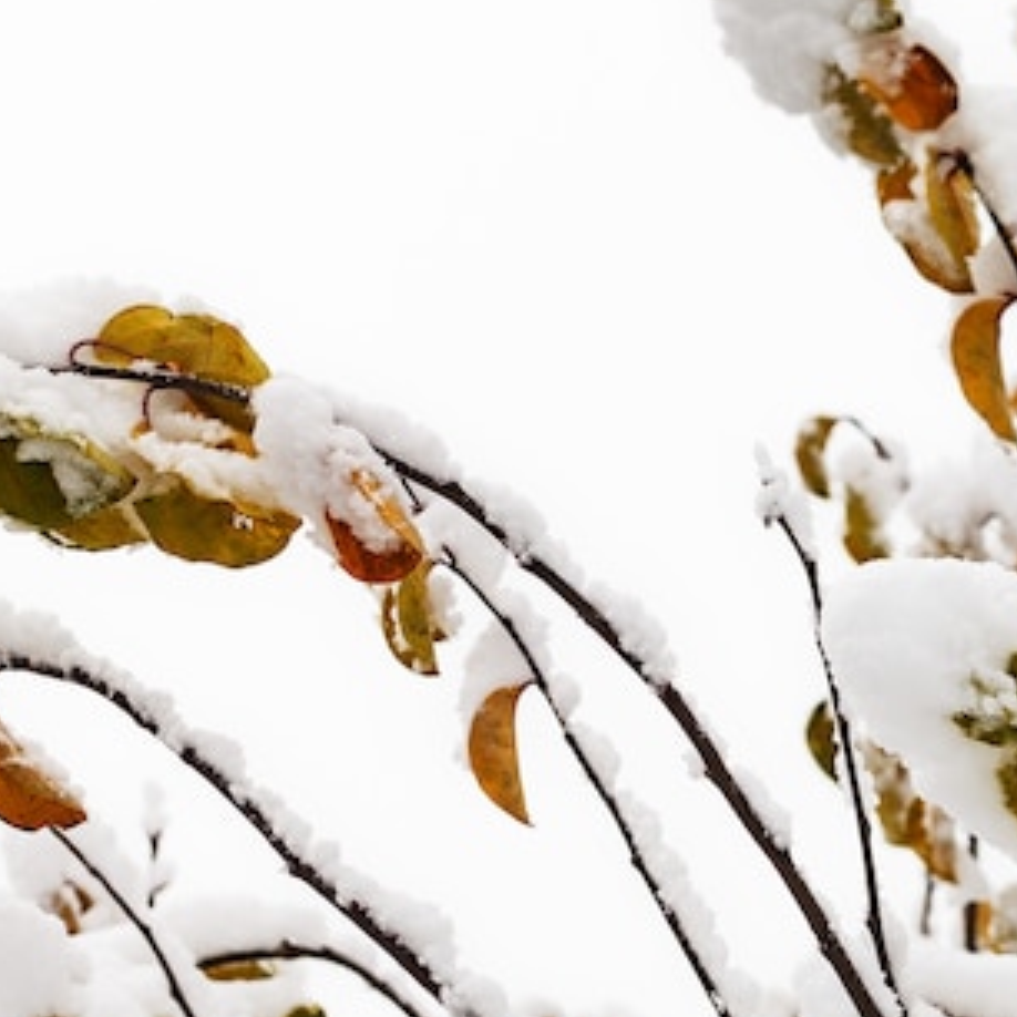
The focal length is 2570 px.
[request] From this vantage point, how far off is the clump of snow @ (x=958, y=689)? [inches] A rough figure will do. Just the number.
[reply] 22
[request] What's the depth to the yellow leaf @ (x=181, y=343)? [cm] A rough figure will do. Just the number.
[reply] 63
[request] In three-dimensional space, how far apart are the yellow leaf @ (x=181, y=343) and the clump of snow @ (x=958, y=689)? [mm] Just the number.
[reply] 209
